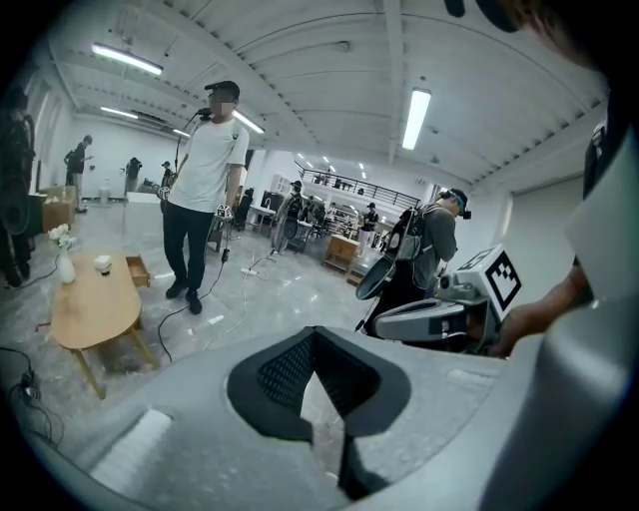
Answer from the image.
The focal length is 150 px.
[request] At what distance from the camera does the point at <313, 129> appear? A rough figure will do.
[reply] approx. 272 cm
